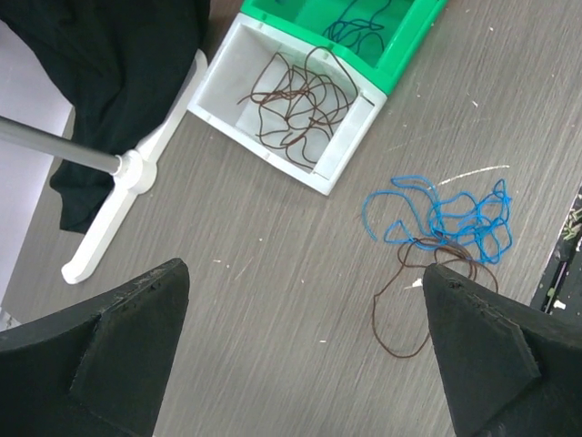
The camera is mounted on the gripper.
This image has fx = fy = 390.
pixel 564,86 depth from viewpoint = 14 in.
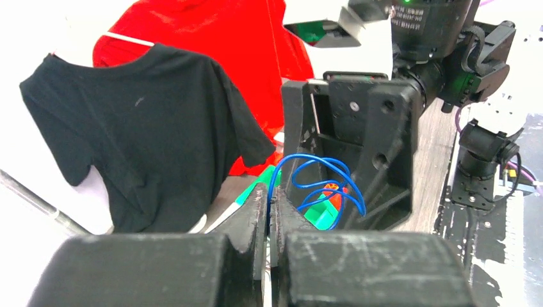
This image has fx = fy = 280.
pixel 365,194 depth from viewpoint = 7 in.
